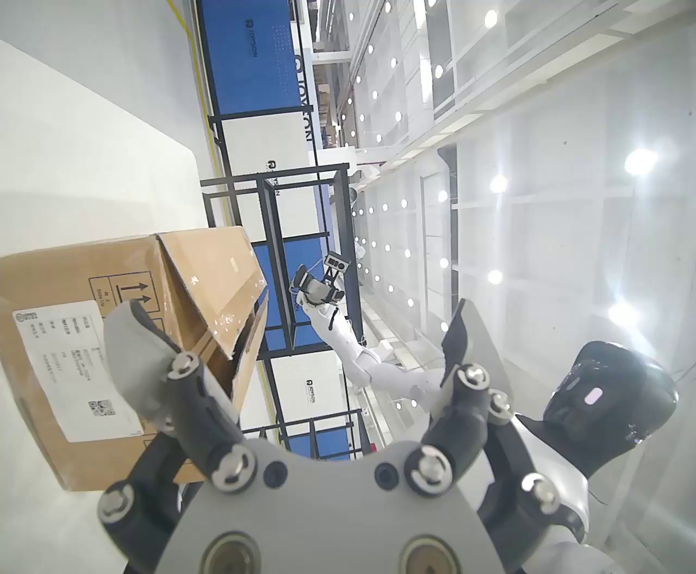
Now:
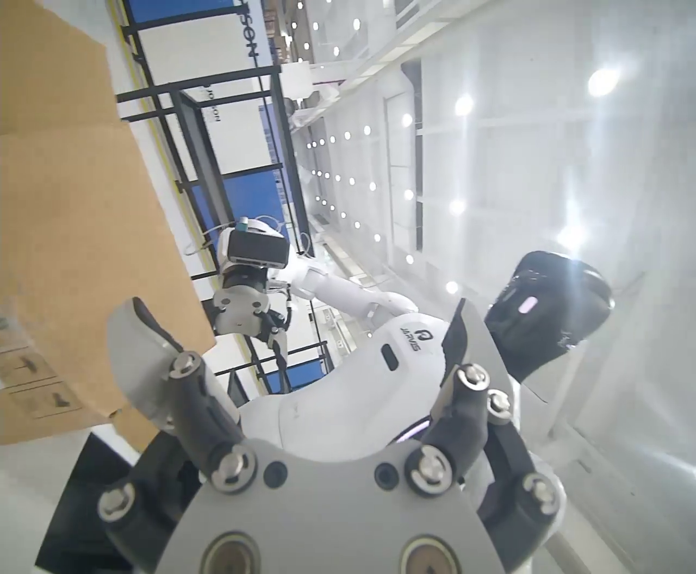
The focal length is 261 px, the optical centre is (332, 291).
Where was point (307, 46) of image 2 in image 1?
[353, 134]
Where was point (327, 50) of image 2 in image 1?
[371, 137]
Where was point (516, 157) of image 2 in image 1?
[555, 232]
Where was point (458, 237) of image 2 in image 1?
[496, 306]
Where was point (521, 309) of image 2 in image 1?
[586, 399]
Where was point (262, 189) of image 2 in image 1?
[311, 253]
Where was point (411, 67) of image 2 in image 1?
[447, 151]
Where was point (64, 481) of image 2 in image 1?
hidden
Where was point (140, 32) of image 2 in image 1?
[223, 122]
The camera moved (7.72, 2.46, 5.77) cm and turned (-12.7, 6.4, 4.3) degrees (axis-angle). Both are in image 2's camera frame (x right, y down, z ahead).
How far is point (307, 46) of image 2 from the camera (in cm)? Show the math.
In image 1: (353, 134)
Lens distortion: too large to triangulate
Depth by eye ≈ 480.2 cm
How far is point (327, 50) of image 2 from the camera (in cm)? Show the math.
In image 1: (371, 137)
Lens distortion: too large to triangulate
Depth by eye ≈ 478.1 cm
